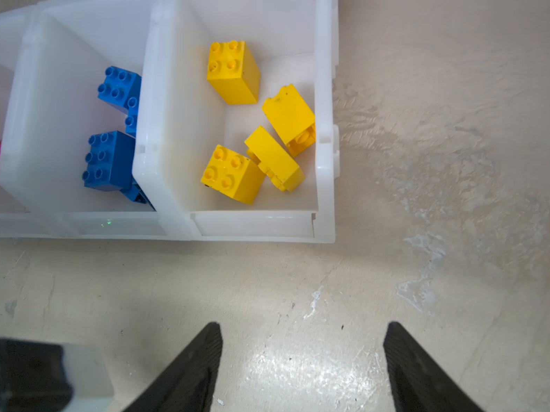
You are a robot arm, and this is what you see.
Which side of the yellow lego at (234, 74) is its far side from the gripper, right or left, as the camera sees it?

left

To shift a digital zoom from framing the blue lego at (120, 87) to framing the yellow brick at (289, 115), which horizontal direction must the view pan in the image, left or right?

right

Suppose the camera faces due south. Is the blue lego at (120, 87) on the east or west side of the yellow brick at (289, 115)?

east

